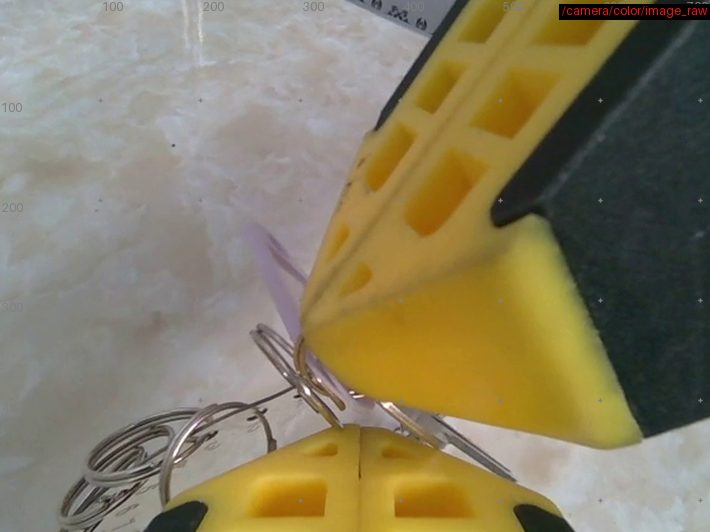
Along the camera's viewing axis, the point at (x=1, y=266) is 26 centimetres out.
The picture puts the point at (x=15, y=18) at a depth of 39 centimetres.
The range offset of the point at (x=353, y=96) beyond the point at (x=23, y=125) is 8 centimetres.
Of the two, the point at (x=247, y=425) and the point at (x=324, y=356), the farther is the point at (x=247, y=425).
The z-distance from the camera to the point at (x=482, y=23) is 7 centimetres.
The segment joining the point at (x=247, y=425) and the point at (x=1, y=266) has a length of 16 centimetres.
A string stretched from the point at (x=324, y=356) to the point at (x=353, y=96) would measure 37 centimetres.
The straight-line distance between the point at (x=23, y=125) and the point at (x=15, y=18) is 13 centimetres.
